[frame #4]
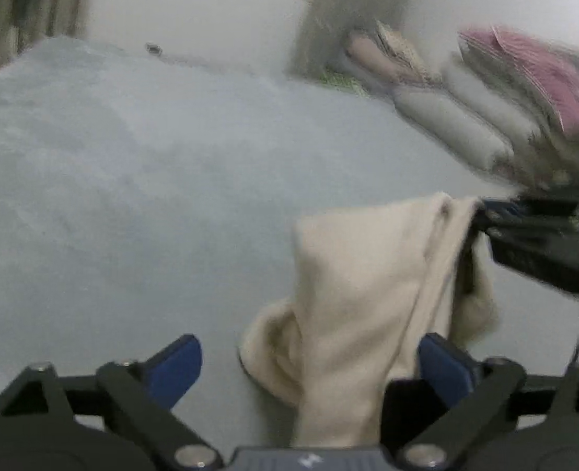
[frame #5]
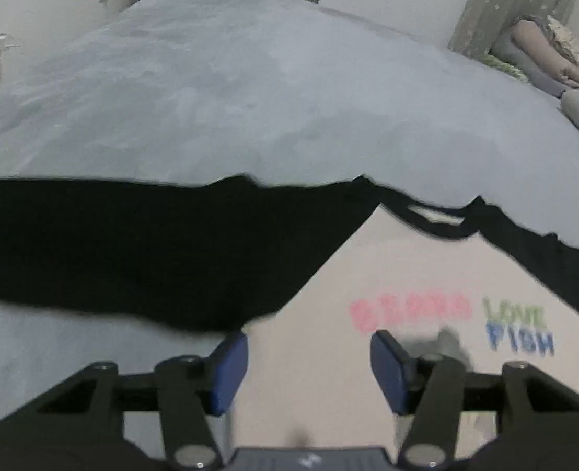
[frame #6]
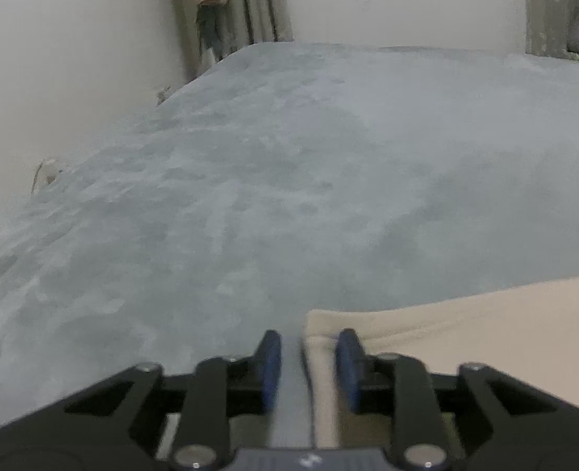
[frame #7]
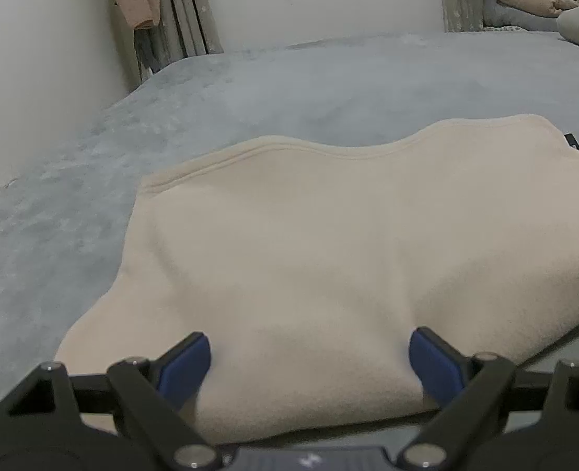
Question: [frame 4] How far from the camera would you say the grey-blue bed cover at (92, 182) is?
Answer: 44.2 cm

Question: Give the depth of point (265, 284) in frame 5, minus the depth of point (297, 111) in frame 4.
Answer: -76.9 cm

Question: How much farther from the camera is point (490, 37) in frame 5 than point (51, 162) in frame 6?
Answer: 99.3 cm

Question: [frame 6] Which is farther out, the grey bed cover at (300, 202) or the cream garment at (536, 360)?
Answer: The grey bed cover

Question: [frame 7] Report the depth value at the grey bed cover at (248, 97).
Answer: 63.6 cm

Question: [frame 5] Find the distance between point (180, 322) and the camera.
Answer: 22.0 cm

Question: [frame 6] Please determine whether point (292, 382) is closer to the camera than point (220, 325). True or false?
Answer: True

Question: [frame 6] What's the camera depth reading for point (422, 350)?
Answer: 14.0 cm

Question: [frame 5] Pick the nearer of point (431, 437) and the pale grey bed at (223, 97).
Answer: Point (431, 437)

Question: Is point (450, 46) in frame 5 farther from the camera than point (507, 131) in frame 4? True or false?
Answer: True

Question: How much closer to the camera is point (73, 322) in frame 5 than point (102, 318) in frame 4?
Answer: 7.4 cm

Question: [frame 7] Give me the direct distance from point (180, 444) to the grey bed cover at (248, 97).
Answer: 63.7 cm

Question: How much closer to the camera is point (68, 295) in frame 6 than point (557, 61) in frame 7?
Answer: 42.7 cm

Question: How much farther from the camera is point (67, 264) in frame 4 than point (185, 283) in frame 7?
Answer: 12.7 cm

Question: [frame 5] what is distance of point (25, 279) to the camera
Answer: 20.5 cm

